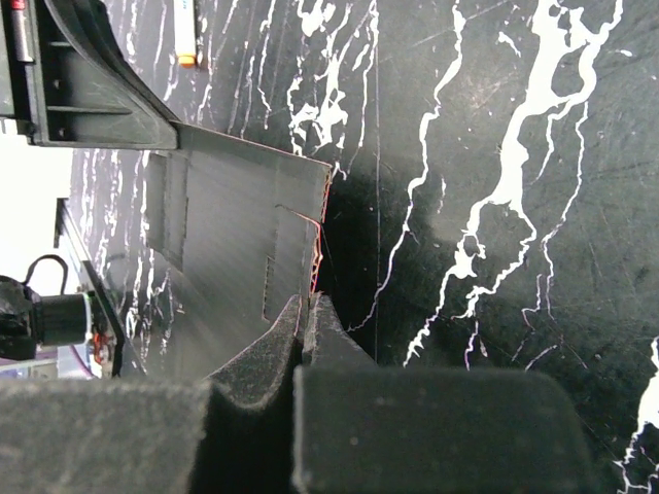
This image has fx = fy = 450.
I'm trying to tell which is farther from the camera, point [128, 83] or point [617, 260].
point [128, 83]
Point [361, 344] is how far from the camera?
19.2 cm
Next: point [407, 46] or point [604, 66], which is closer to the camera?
point [604, 66]
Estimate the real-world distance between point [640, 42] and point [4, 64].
31.4 cm
